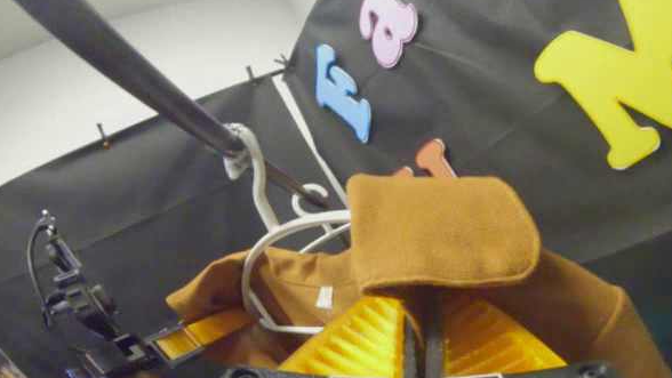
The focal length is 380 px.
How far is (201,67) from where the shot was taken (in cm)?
199.9

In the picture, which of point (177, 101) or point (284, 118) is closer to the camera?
point (177, 101)

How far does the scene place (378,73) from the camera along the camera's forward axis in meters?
0.972

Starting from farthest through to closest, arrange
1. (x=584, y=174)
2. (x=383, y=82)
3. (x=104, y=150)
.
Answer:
(x=104, y=150) → (x=383, y=82) → (x=584, y=174)

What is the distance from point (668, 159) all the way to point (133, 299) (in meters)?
1.493

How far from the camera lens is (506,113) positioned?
0.663m

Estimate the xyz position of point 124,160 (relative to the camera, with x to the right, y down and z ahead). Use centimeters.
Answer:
(-77.2, -7.6, 117.0)

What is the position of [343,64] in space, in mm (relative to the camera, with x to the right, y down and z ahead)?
(13, -437, 1094)

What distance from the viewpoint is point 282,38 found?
7.094ft

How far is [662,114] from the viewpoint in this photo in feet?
1.306

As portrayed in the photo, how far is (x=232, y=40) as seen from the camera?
2084mm

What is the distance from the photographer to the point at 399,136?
97.9 centimetres

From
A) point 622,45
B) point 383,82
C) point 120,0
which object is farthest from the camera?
point 120,0

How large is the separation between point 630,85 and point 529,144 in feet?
0.818

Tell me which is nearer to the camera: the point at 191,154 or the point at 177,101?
the point at 177,101

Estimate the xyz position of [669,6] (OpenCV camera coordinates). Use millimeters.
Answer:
(484, -294, 310)

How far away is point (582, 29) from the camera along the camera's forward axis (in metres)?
0.463

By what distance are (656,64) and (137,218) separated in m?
1.451

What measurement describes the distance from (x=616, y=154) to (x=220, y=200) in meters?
1.162

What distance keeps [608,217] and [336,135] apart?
35.81 inches

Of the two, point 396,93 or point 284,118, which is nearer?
point 396,93

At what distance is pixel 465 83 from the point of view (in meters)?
0.725

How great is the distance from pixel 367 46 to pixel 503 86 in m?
0.471
